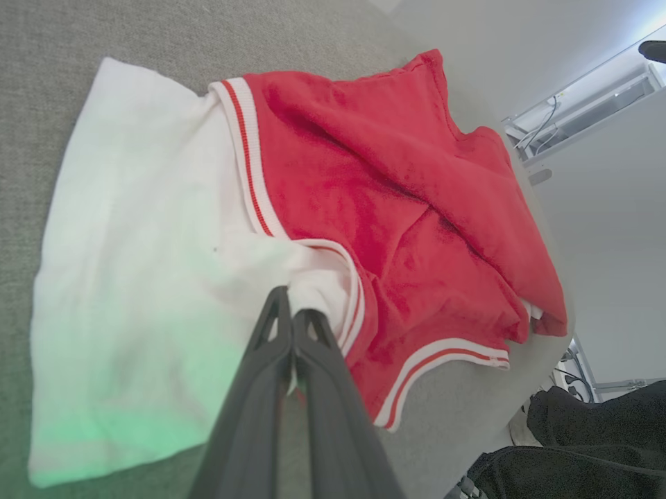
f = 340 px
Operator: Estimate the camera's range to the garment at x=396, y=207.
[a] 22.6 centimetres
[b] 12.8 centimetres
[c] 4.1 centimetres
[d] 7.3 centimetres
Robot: [a] 22.6 centimetres
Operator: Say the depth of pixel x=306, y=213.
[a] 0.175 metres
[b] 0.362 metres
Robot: [a] 0.175 metres
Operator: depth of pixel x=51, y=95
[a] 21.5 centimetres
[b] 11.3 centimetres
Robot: [b] 11.3 centimetres
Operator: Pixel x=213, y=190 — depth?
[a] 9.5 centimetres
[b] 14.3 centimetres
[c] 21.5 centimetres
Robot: [b] 14.3 centimetres
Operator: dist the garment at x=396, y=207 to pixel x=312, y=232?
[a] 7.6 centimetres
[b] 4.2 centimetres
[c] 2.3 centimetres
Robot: [a] 7.6 centimetres
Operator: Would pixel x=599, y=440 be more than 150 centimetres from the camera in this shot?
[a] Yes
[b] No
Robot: [b] No
